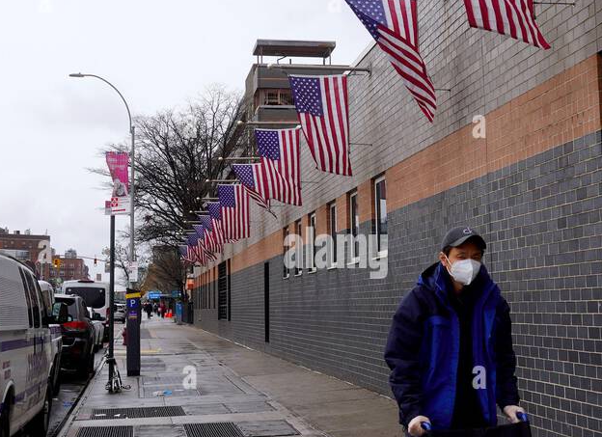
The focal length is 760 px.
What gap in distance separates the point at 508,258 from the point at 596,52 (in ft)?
8.19

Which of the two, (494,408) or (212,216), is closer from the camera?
(494,408)

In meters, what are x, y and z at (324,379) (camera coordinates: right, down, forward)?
(0.51, 3.45, 15.89)

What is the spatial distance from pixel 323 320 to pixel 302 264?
2693mm

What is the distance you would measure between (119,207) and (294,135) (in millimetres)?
5895

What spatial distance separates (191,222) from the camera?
1784 inches

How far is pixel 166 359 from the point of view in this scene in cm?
2267

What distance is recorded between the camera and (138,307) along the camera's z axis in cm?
1727

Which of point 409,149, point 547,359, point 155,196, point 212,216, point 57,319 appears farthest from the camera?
point 155,196

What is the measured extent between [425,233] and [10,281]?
613 centimetres

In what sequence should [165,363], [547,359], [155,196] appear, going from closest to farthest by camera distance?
[547,359] → [165,363] → [155,196]

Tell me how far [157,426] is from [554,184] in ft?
20.3

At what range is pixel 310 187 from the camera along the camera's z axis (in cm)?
1918

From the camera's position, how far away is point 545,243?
7.83 metres

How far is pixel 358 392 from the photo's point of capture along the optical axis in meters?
13.5

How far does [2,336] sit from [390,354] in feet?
13.9

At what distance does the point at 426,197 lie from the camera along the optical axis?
37.2 feet

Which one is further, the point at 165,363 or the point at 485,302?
the point at 165,363

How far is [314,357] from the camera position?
58.3 ft

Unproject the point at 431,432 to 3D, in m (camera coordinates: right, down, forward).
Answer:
(0.59, 0.97, 3.33)

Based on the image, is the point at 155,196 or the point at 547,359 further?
the point at 155,196

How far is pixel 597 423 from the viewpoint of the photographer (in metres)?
6.89

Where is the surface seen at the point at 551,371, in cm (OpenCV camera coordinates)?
(264, 161, 773)
